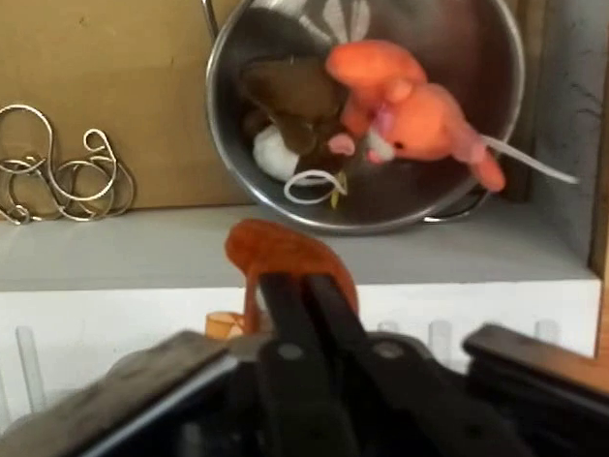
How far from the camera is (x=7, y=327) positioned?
11.03 inches

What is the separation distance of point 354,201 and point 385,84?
5.1cm

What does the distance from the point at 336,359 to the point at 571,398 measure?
0.038 m

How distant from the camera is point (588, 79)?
27.0 cm

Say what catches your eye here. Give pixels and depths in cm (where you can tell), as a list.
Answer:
- thin white strand [533,163]
- brown floor sheet [113,24]: 32.3 cm
- coral plush toy [427,120]: 29.1 cm
- orange-brown plush toy [273,248]

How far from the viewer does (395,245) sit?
305mm

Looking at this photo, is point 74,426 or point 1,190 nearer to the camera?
point 74,426

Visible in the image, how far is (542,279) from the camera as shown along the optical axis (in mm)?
271

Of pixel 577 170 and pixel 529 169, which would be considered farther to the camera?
pixel 529 169

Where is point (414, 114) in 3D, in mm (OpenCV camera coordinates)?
(42, -45, 291)

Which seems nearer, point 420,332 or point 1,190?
point 420,332

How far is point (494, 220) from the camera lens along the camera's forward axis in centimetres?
32.3

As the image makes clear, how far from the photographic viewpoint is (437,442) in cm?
9.7

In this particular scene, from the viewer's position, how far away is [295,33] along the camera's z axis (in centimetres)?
29.2

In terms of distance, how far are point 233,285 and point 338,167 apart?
0.232 ft

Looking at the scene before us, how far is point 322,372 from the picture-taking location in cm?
11.3

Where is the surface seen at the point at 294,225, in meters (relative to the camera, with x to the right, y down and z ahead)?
(-0.005, -0.001, 0.315)

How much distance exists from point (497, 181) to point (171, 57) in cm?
15.4
